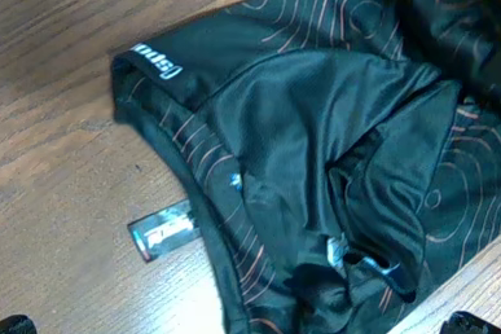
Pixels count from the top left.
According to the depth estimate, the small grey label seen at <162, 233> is 0.306 metres from the camera.
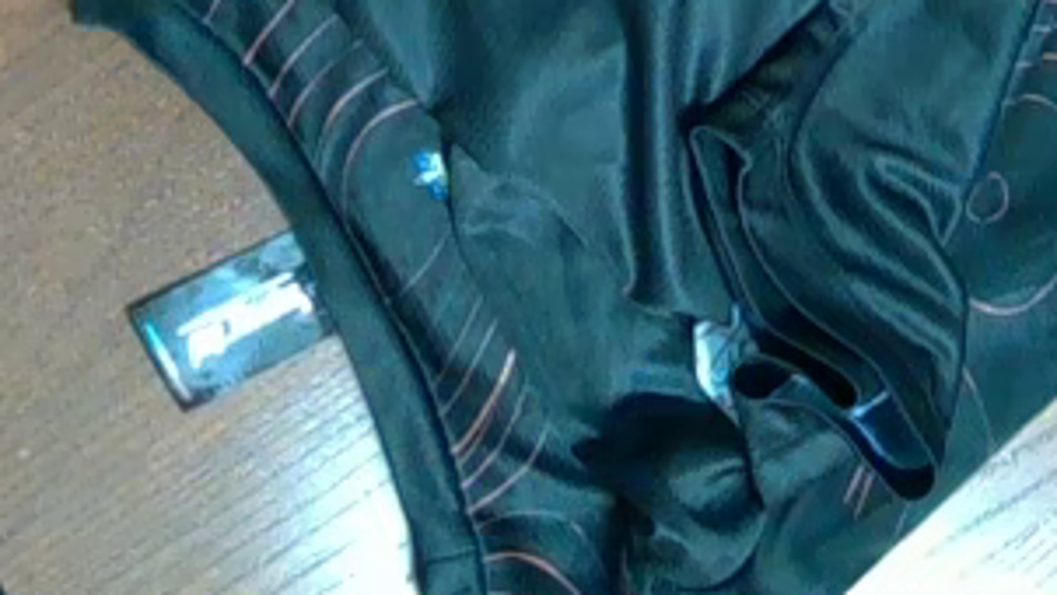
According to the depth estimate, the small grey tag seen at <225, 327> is 0.294 metres from the camera.
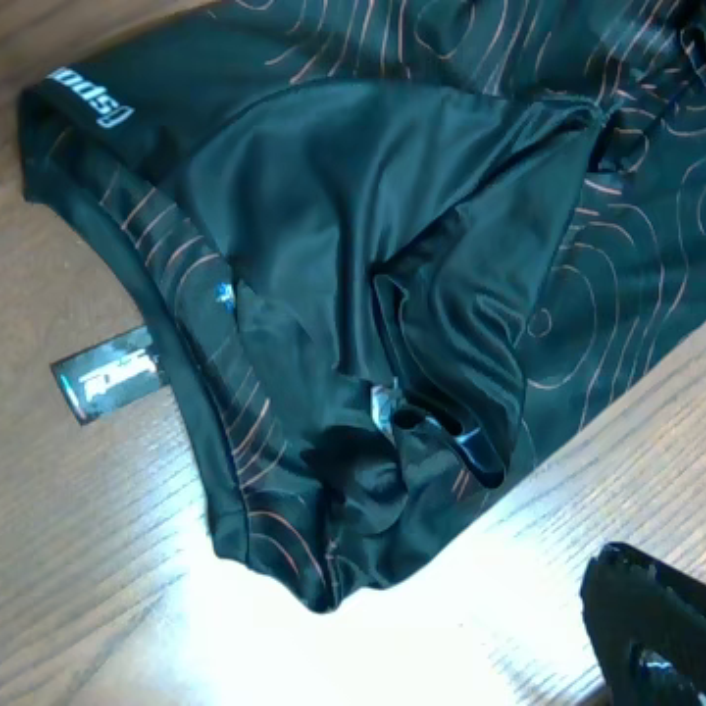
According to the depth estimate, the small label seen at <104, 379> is 0.290 metres from the camera.
